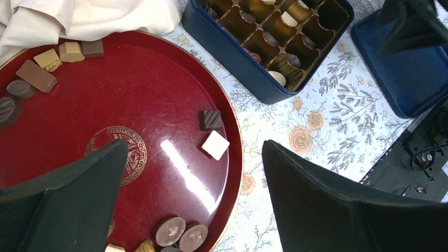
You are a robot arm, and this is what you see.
Making a collage where they overlap and the real depth order is kept, which of the chocolate at column 4, row 111 or the blue lid at column 411, row 72 goes in front? Format: JSON -> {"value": "the chocolate"}
If the cream square at column 215, row 144 started tipping sideways toward the blue lid at column 411, row 72, which side of the cream square at column 215, row 144, right or left as the camera sees it, would need a brace? Format: JSON -> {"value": "right"}
Once the image is turned upside down by a half-turn rotation, is the blue lid at column 411, row 72 on the left or right of the chocolate at column 4, row 111? Format: JSON -> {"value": "left"}
To set a cup down right next to the red plate at column 131, row 94, which side of the image should it go on, left or right? Format: JSON -> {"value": "left"}
If the photo were mistakenly rotated 180 degrees and then flipped top-to-bottom, which side of centre would the chocolate at column 4, row 111 be on, left or right? Format: JSON -> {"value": "right"}
